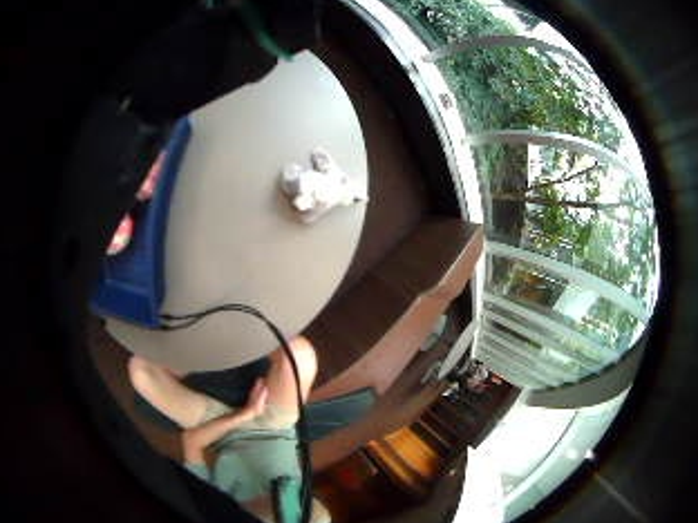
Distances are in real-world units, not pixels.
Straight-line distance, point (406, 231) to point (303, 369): one hundred one centimetres.
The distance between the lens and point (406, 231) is one hundred eleven centimetres.
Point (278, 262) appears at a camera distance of thirty-six centimetres.
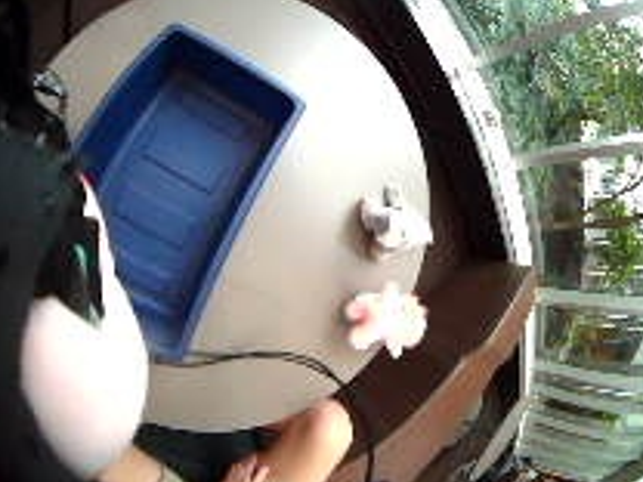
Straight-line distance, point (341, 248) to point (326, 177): fourteen centimetres.
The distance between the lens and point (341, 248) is forty-four centimetres.
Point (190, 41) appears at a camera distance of twenty-two centimetres.
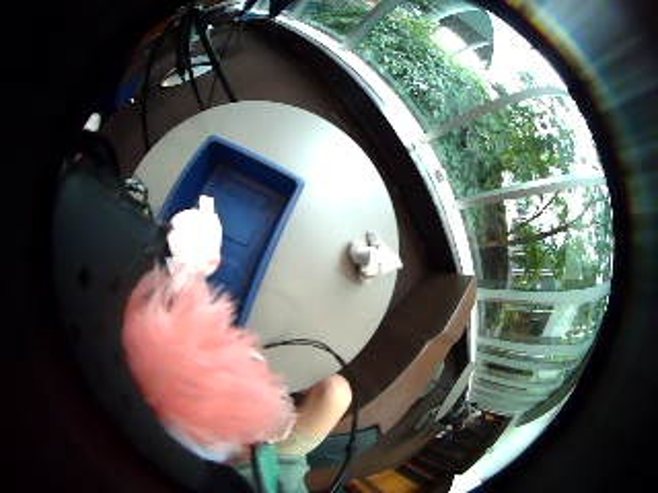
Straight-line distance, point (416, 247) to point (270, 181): one hundred twenty-one centimetres.
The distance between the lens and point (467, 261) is one hundred seven centimetres.
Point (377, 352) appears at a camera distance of seventy-three centimetres.
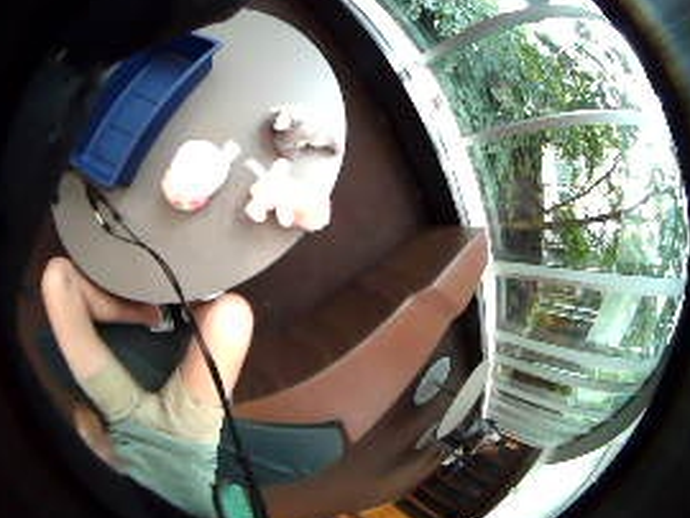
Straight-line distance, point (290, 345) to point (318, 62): ninety-nine centimetres.
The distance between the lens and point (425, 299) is seventy-two centimetres.
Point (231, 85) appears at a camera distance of thirty centimetres.
